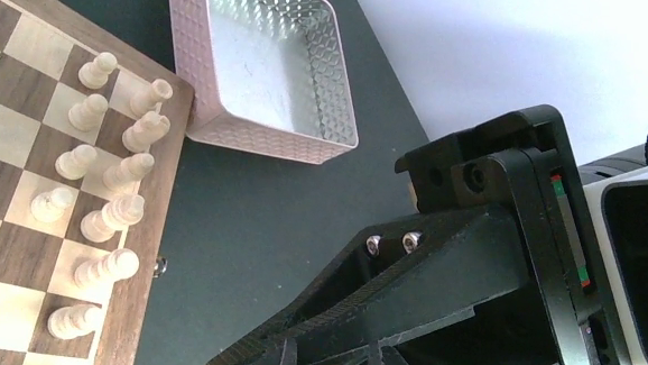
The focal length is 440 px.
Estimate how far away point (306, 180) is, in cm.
45.0
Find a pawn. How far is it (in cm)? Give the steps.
Location: (88, 112)
Endpoints: (80, 102), (100, 123)
Size in the image = √((100 − 80)² + (123 − 102)²) = 29 px
Actual size ≈ 1.7 cm
Distance from the camera = focal length × actual size / size in the image = 440 × 1.7 / 29 = 25.8 cm
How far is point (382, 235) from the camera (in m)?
0.140
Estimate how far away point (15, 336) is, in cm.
21.5
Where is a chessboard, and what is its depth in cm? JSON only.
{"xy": [30, 44], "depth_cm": 25.5}
